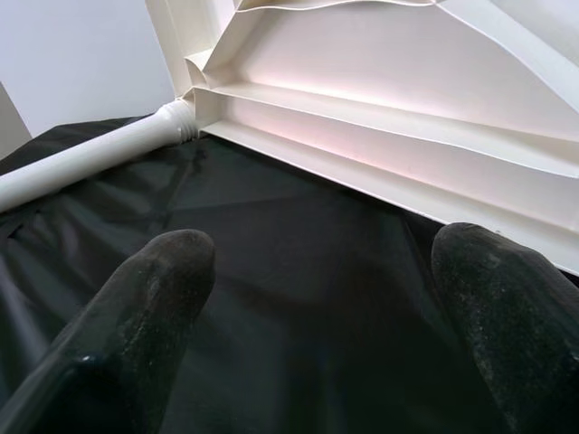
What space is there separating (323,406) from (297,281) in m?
0.08

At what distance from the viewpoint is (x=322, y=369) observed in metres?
0.18

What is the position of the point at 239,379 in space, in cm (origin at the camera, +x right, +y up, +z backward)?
(-2.8, -8.2, -18.3)

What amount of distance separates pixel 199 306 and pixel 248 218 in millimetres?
212

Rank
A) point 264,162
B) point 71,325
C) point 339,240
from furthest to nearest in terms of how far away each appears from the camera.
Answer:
1. point 264,162
2. point 339,240
3. point 71,325

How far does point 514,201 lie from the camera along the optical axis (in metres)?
0.22

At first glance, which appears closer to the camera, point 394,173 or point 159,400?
point 159,400

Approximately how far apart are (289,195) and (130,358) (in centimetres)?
26.6

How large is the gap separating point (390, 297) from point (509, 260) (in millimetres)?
148

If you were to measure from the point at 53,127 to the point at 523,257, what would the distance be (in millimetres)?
691

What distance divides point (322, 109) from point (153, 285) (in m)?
0.25

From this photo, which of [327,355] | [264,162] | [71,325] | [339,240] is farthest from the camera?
[264,162]

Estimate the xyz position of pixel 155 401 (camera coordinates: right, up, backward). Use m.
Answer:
(-0.026, -0.034, -0.067)

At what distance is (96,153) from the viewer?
387 millimetres

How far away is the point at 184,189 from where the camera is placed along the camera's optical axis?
352 millimetres

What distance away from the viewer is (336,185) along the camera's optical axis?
32.1cm

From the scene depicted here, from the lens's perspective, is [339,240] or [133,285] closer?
[133,285]

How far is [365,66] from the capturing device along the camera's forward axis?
0.852 ft

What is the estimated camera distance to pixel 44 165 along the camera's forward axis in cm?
36.5

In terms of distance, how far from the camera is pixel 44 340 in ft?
0.72

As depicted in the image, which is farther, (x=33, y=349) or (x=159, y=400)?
(x=33, y=349)

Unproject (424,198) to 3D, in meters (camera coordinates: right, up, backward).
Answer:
(0.091, 0.012, -0.258)

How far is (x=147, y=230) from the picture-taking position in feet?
0.99
